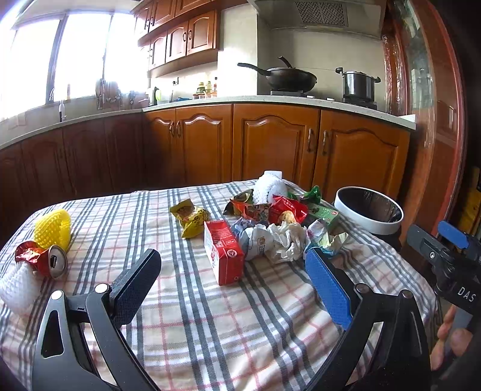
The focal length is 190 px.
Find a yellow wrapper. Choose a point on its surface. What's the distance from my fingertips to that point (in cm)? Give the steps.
Where the fingertips would meet: pixel (231, 246), depth ≈ 13.1 cm
Yellow wrapper: pixel (190, 217), depth ≈ 29.7 cm
Ahead = object depth - fingertip depth = 29.7 - 13.1 = 16.6 cm
Right of the fingertips ≈ -6.7 cm
Down from the fingertips ≈ -0.3 cm
Distance = √(ahead² + right² + down²) = √(16.6² + (-6.7)² + (-0.3)²) = 17.9 cm
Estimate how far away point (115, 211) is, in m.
0.366
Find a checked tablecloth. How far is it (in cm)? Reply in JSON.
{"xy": [210, 300], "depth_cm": 19.1}
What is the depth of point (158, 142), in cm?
131.7
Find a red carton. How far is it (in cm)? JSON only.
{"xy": [222, 253], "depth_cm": 20.4}
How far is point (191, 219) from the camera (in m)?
0.292
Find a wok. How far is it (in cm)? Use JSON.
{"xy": [289, 78], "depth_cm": 84.4}
